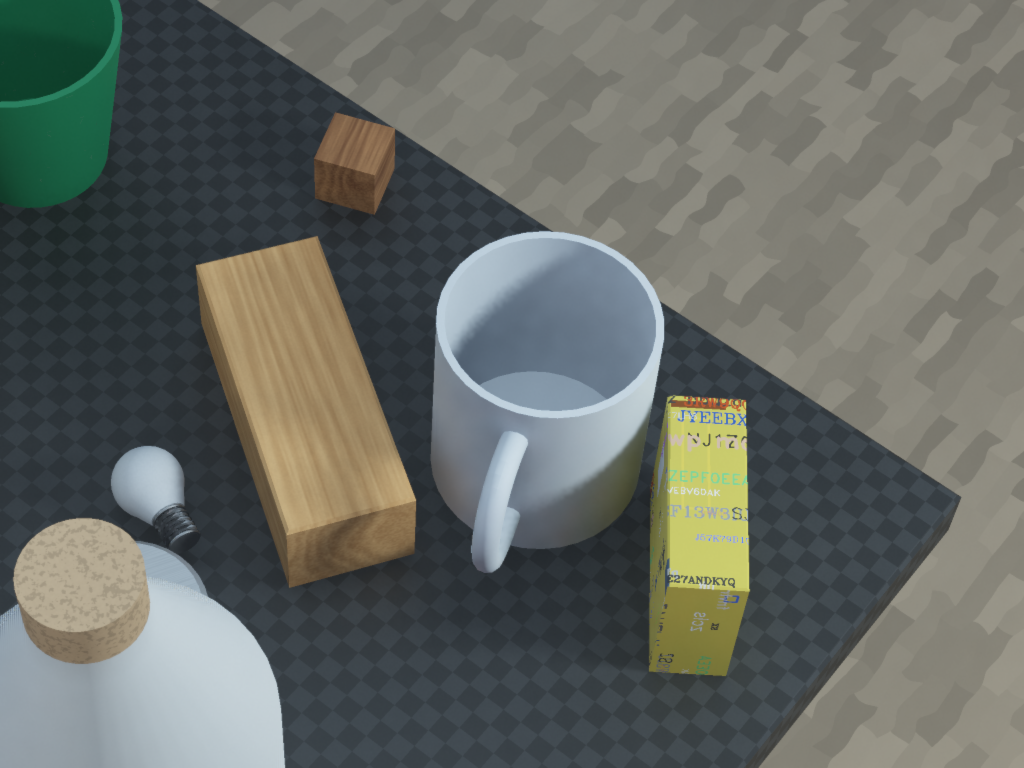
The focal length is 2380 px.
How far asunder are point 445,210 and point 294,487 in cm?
17.8

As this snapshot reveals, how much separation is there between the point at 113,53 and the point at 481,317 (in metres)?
0.182

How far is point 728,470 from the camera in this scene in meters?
0.862

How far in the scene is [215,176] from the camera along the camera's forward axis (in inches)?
39.78

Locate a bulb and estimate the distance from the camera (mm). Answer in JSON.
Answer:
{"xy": [155, 495], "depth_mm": 895}

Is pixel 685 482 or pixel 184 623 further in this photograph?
pixel 685 482

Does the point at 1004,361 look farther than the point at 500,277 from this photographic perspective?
Yes

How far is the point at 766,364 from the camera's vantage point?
190.4 cm

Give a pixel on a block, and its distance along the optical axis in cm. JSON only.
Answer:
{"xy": [306, 412], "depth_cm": 89.6}

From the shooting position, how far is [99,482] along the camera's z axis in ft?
3.029

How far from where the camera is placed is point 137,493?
895mm

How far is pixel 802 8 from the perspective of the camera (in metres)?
2.122

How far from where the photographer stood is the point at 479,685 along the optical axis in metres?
0.883

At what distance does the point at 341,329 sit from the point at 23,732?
365mm

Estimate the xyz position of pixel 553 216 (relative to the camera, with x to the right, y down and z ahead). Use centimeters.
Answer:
(3.5, -13.9, 197.7)

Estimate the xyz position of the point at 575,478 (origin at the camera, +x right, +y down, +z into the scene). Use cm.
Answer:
(2.3, 3.5, 87.7)

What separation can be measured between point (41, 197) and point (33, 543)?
46.0 cm

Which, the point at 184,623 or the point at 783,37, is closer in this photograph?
the point at 184,623

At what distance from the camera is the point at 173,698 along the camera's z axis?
1.886 ft
